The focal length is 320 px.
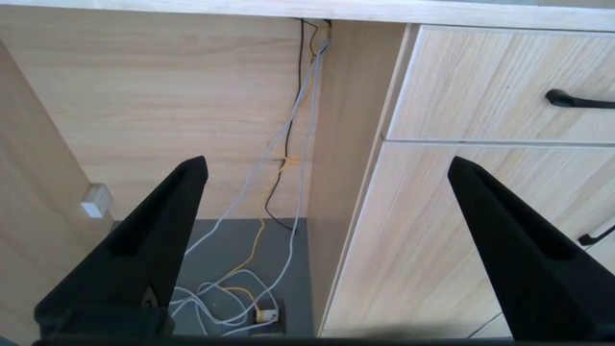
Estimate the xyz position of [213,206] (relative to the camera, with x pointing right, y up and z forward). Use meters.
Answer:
(-0.359, -0.105, 1.233)

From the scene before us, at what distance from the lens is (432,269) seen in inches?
23.96

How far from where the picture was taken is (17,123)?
789 mm

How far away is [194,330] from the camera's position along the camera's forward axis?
3.308 feet

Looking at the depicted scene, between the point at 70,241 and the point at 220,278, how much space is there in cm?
48.7

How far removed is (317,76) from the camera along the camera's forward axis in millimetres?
811

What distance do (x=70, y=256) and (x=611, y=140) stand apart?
4.333ft

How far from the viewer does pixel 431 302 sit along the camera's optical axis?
72.0 centimetres

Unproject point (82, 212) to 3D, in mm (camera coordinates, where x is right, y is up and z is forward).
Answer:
(-752, -112, 1056)

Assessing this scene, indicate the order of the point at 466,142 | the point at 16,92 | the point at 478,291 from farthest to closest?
the point at 16,92 > the point at 478,291 > the point at 466,142

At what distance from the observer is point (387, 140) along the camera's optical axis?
0.37 meters

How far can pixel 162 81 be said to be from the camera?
84.0 cm

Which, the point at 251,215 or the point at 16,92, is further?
the point at 251,215

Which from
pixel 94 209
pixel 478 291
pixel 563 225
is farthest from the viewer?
pixel 94 209

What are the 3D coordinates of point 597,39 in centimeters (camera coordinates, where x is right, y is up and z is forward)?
(27.6, 13.3, 29.6)

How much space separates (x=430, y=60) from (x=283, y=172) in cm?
83.7

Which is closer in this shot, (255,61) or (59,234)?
(255,61)

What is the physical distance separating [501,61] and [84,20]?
85.4 centimetres

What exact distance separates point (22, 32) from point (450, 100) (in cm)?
94.1

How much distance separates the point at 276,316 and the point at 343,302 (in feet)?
1.36

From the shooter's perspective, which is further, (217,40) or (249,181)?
(249,181)

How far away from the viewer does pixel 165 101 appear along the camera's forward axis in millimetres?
885

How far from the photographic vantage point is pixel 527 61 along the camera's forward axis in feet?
1.01
